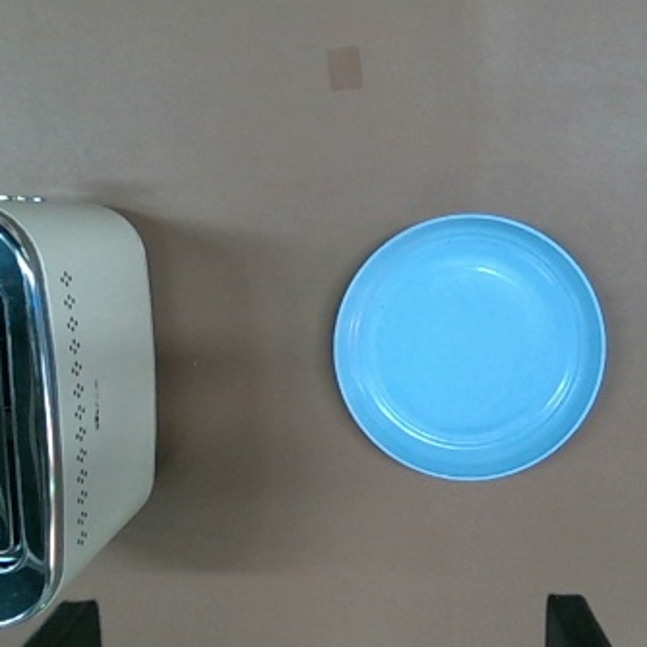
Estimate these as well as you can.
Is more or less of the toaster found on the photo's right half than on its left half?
less
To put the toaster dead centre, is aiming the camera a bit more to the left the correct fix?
yes
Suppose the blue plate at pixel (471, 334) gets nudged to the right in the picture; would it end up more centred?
no
